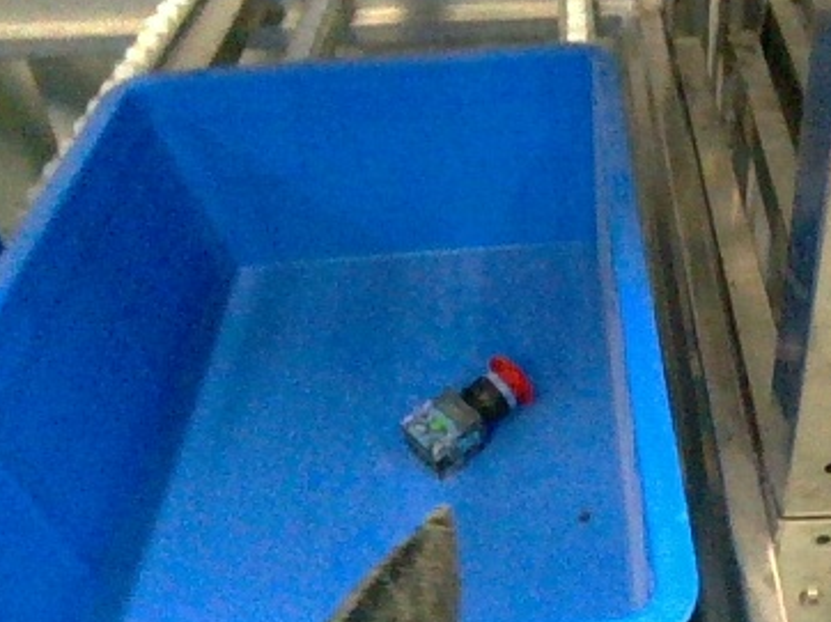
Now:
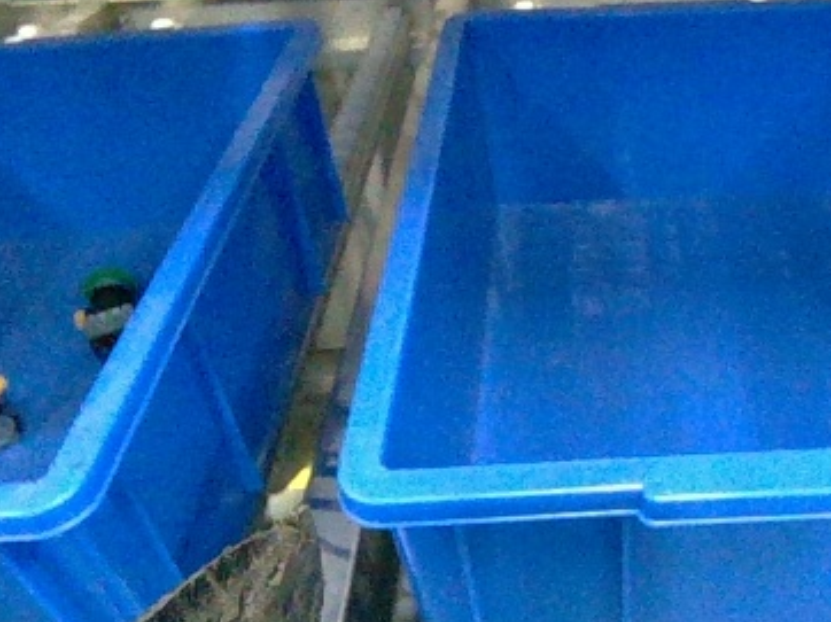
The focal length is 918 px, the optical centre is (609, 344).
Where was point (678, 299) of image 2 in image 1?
hidden
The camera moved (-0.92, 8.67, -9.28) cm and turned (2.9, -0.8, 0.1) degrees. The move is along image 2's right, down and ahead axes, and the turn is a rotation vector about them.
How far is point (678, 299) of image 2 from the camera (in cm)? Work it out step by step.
Same point in image 1: hidden, so can't triangulate
Estimated depth: about 71.4 cm
